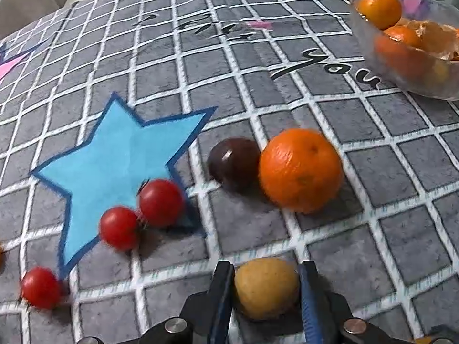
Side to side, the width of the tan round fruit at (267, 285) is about 2.4 cm.
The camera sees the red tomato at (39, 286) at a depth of 10.5 cm.
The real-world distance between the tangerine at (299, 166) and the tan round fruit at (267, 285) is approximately 5.0 cm.
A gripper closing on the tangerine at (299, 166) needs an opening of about 3.7 cm.
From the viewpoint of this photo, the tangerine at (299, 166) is 12.1 cm away.
